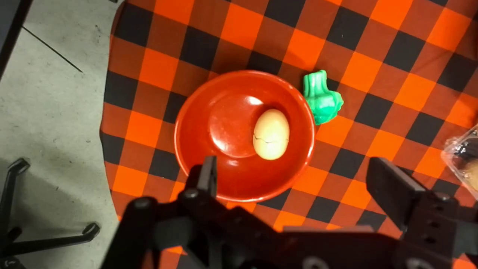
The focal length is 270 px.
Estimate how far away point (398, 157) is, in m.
0.390
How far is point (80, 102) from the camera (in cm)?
107.8
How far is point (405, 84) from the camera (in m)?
0.357
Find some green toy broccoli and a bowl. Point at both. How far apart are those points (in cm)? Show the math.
Green toy broccoli: pixel (321, 98), depth ≈ 31.3 cm
Bowl: pixel (231, 123), depth ≈ 36.6 cm
Gap across the image ≈ 10.7 cm
Depth gap = 36.6 - 31.3 = 5.3 cm
Total distance = √(gap across the image² + depth gap²) = √(10.7² + 5.3²) = 11.9 cm
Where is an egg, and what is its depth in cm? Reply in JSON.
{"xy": [271, 135], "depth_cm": 32.9}
